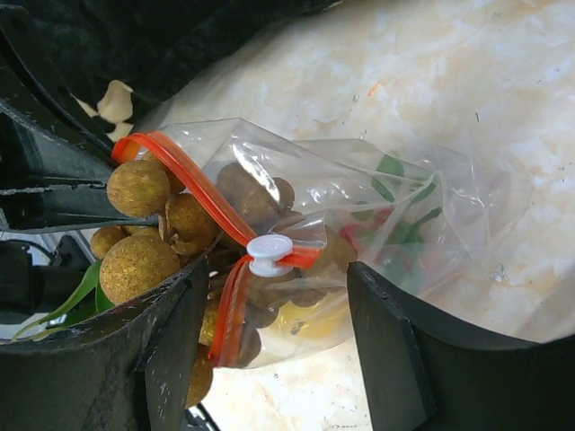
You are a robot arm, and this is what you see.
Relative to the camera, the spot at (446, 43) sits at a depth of 11.3 inches.
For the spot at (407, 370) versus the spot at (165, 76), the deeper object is the spot at (165, 76).
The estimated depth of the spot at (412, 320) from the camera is 3.3 inches.
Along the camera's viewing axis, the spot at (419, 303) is 3.8 inches out.
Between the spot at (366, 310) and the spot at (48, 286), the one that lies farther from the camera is the spot at (48, 286).
